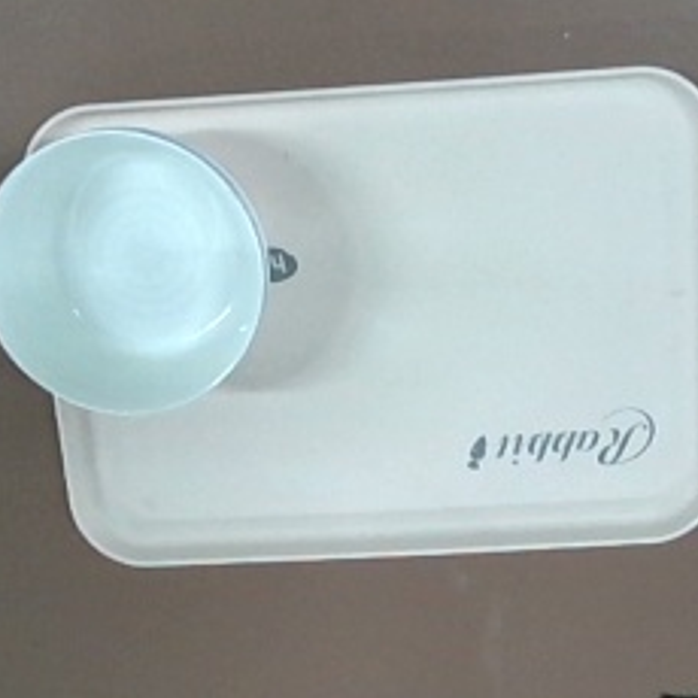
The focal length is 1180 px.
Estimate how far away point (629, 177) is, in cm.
51.8
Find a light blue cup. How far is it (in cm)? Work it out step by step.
Pixel: (119, 250)
Edge pixels: (18, 166), (227, 374)
Size in the image = sqrt((227 - 18)^2 + (374 - 166)^2) = 295 px
True size: about 12.0 cm
Distance from the camera = focal length * true size / size in the image = 1180 * 12.0 / 295 = 48.0 cm
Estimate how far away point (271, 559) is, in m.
0.57
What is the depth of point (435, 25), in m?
0.51
